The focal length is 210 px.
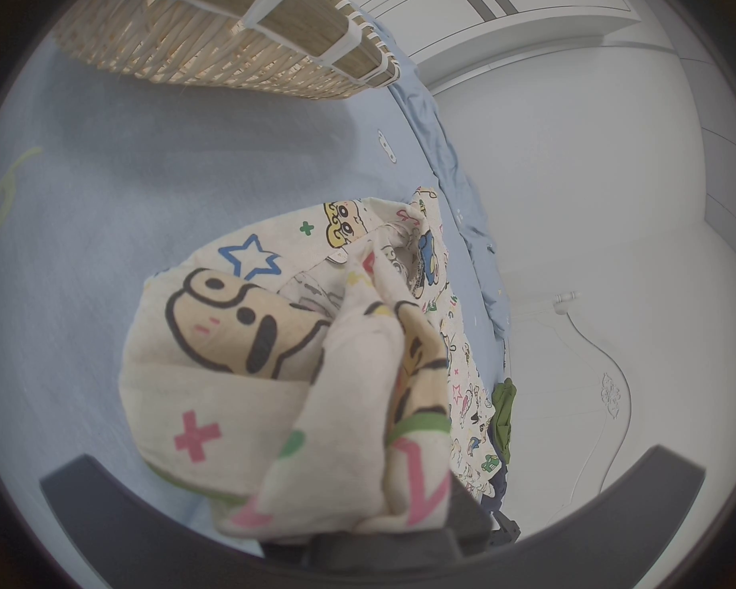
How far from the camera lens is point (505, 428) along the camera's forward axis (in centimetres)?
49.8

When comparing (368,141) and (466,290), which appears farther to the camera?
(466,290)

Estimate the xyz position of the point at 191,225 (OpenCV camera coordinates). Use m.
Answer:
(-0.068, -0.026, 0.062)

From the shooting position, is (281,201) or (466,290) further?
(466,290)

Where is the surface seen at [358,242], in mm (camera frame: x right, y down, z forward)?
(-6, -35, 135)

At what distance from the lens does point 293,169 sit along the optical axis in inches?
4.18

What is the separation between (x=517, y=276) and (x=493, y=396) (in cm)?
131.8

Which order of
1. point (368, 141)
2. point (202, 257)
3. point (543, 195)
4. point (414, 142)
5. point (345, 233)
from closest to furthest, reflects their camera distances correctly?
point (202, 257) < point (345, 233) < point (368, 141) < point (414, 142) < point (543, 195)

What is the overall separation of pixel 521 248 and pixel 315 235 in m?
1.898

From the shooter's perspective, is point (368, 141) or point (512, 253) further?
point (512, 253)

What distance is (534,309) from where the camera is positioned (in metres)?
1.148

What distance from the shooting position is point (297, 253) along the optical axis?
3.78 inches

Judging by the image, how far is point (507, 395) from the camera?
546mm

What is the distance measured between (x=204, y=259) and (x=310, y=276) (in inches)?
1.90

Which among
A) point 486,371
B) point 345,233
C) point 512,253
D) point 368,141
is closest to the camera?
point 345,233

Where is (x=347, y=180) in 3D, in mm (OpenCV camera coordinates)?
(-16, -89, 148)

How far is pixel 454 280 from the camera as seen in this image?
1.192 feet

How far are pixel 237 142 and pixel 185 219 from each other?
0.171 feet

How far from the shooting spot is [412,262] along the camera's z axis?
16.6 centimetres

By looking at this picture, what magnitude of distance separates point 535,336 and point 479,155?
1233mm

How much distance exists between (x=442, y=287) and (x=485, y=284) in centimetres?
54.1

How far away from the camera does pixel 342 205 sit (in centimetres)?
13.2

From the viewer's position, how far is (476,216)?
60.3cm
